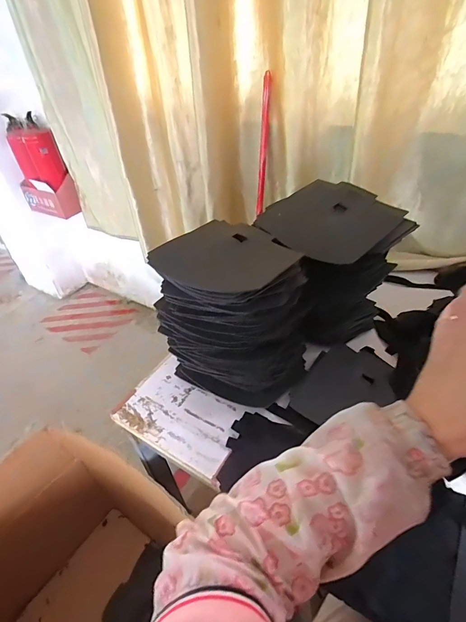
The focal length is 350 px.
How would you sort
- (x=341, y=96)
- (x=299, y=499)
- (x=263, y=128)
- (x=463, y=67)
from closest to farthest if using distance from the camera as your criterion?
(x=299, y=499), (x=463, y=67), (x=341, y=96), (x=263, y=128)

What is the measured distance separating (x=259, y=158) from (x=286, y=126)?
0.146 m

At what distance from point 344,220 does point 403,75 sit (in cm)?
41.7

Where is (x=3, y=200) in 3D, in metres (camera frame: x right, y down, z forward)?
(-1.212, -0.583, 1.857)

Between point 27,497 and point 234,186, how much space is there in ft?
3.644

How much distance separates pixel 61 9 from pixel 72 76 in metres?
0.196

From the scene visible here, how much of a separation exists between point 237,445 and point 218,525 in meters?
0.383

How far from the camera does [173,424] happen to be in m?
0.699

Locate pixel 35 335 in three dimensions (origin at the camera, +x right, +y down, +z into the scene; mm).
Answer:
(-1123, 137, 2002)

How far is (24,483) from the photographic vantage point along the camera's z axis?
89.4cm

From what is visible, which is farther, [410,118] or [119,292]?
[119,292]

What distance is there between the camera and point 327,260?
0.638 meters

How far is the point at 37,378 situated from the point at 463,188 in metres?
1.884

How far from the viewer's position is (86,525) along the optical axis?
3.852 ft

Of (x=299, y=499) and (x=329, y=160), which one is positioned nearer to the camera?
(x=299, y=499)

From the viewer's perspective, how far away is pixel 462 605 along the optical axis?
1.403 ft

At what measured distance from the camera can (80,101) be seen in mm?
1391

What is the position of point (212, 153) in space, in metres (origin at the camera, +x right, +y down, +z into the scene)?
(-0.065, -0.502, 1.120)

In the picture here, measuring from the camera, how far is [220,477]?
0.623 meters

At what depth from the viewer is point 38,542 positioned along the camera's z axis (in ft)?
3.531

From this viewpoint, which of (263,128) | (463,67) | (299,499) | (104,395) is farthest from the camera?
(104,395)

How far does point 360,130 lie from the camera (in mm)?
873

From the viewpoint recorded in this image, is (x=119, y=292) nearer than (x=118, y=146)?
No
